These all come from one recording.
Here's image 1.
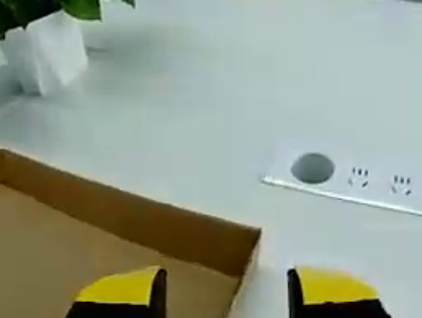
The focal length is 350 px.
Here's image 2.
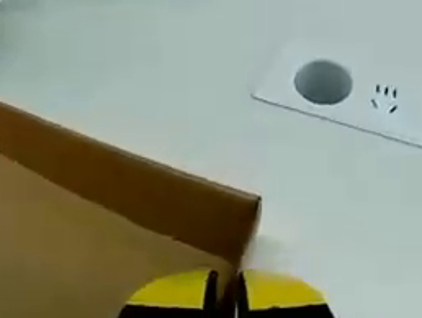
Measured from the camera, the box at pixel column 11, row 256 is 17 centimetres away.
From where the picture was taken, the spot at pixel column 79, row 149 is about 17 centimetres away.
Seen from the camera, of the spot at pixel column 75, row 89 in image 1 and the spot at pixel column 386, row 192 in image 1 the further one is the spot at pixel column 75, row 89 in image 1.
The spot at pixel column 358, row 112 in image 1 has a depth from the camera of 37 centimetres.
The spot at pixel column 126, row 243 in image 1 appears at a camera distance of 27 centimetres.
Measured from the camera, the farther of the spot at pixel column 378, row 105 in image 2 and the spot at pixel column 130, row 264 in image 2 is the spot at pixel column 378, row 105 in image 2.
